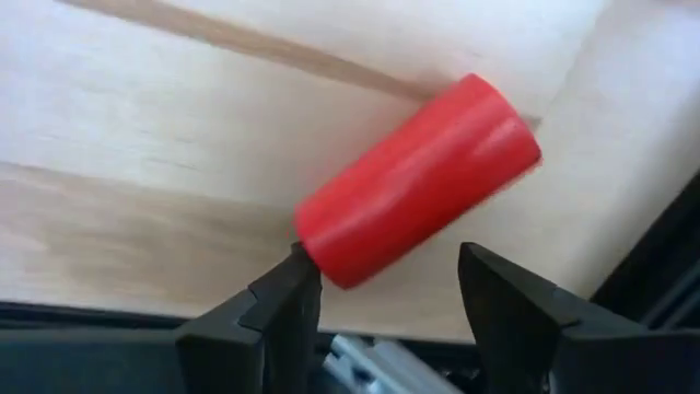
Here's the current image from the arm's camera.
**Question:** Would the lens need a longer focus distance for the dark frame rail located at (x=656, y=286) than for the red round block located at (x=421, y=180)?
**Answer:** Yes

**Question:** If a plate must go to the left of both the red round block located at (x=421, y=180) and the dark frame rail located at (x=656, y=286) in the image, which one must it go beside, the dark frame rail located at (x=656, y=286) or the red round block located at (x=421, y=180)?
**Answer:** The red round block

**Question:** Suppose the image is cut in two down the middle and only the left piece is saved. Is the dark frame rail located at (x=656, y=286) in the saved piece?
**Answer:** No

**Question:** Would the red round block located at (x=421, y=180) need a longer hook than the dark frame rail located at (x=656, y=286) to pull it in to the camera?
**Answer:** No

